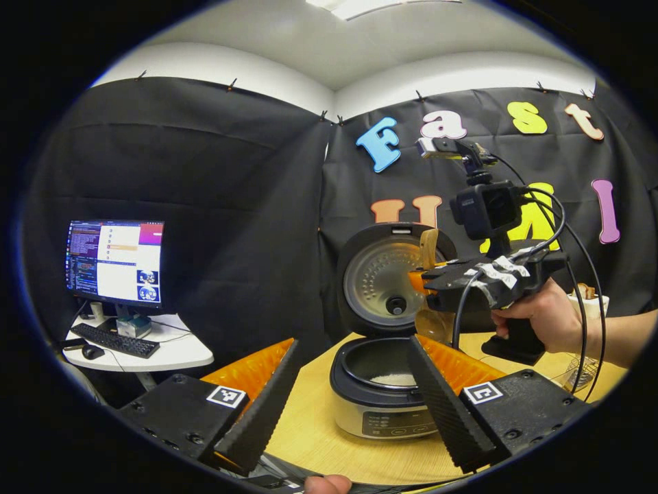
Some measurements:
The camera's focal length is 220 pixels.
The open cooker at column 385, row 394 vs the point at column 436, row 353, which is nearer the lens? The point at column 436, row 353.
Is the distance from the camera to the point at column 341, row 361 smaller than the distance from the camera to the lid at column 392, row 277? Yes.
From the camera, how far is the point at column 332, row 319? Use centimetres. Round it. Around 94 cm.
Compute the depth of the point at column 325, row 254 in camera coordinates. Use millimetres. Around 1012 mm.
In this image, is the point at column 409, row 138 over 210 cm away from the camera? No.
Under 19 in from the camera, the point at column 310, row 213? No.
